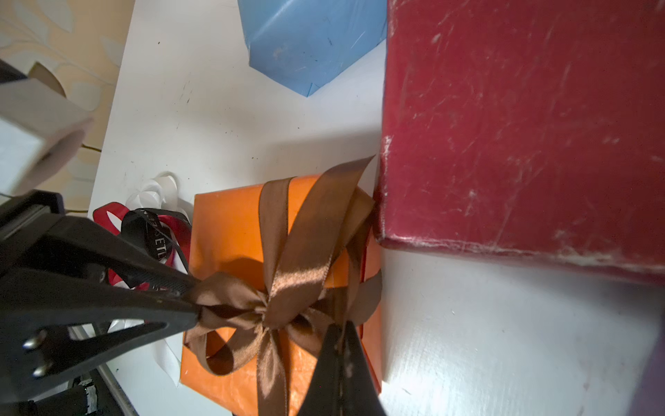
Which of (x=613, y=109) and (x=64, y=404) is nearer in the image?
(x=613, y=109)

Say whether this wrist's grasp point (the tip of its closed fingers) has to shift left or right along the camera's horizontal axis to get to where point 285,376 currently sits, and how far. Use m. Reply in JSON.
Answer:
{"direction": "left", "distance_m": 0.030}

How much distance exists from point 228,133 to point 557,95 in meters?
0.31

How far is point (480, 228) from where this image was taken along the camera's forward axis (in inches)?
3.64

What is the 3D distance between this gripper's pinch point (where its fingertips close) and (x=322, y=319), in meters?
0.02

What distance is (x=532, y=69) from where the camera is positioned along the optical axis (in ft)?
0.30

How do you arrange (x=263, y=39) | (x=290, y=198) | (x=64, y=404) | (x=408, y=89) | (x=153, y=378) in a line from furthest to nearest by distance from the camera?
(x=64, y=404)
(x=153, y=378)
(x=263, y=39)
(x=290, y=198)
(x=408, y=89)

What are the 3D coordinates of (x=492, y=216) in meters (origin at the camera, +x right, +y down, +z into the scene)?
(0.061, 0.005, 0.091)

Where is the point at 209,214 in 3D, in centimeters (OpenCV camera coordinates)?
(-9.8, 0.7, 17.8)

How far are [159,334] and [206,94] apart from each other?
0.984 feet

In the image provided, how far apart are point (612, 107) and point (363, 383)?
11.7cm

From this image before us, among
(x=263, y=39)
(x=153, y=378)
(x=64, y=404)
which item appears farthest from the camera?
(x=64, y=404)

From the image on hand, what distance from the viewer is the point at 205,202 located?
0.598 feet

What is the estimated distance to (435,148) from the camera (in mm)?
105

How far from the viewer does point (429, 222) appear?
10.2cm

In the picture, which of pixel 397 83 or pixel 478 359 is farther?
pixel 478 359

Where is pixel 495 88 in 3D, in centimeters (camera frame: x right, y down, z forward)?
(6.5, -4.5, 9.7)

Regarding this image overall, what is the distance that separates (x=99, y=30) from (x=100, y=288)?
72.5cm

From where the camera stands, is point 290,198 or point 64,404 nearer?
point 290,198

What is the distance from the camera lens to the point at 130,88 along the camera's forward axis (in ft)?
1.51

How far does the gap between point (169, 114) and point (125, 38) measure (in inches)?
16.35

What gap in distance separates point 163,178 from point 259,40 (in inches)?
11.47

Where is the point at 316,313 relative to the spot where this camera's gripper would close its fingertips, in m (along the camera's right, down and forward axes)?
(-0.011, 0.000, 0.019)

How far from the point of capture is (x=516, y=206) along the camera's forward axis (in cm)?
8.8

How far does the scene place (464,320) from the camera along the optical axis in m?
0.16

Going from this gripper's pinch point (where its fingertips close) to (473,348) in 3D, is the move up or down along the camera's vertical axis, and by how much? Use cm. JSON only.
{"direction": "down", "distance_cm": 3.8}

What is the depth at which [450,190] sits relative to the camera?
0.10m
